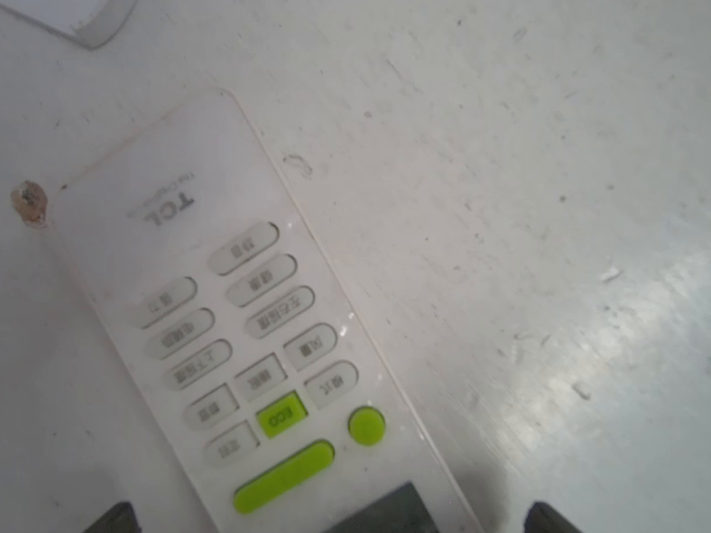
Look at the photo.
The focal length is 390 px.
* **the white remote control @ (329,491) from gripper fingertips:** 0.008 meters.
